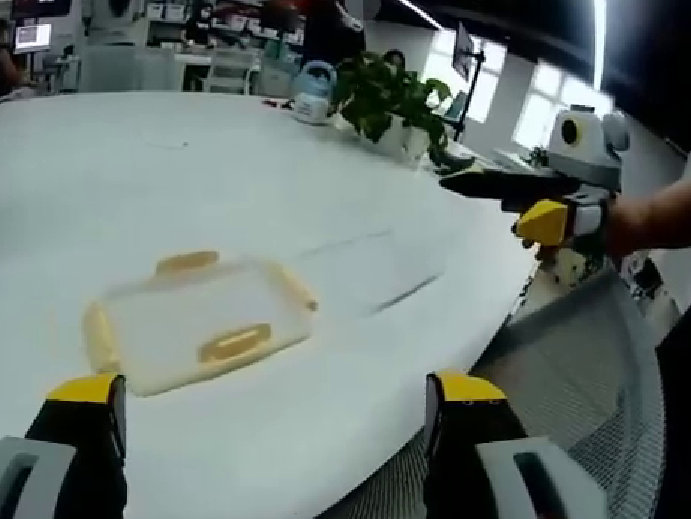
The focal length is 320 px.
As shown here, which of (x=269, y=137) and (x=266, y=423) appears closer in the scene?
(x=266, y=423)

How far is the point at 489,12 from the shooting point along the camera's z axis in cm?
382.7

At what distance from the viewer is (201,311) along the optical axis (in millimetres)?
251

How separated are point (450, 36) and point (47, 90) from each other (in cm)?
661.1

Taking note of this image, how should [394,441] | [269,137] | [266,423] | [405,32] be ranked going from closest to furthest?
[266,423] → [394,441] → [269,137] → [405,32]

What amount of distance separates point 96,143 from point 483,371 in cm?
72.4

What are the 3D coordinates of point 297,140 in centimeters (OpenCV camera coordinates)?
(-11.7, -30.4, 76.5)

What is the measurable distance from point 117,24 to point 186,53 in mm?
1269

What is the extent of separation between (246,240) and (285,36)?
4.83 metres

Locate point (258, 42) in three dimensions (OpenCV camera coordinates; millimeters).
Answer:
(-1272, -3477, 4099)

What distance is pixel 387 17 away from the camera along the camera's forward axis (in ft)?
17.16

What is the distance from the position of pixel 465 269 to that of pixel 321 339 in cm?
30.3

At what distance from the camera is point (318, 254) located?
38.3 centimetres

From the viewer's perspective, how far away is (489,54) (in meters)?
4.68

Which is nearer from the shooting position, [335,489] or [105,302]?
[335,489]

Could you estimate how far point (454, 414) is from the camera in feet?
0.29

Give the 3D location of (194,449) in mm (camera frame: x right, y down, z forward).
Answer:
(-88, 124, 159)

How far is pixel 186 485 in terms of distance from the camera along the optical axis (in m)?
0.14

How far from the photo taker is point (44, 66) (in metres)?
1.66

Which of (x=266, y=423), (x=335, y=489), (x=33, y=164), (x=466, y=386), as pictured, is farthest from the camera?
(x=33, y=164)

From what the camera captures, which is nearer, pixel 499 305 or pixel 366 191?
pixel 499 305

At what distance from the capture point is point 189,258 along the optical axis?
25.2 cm

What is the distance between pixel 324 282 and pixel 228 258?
0.11 meters
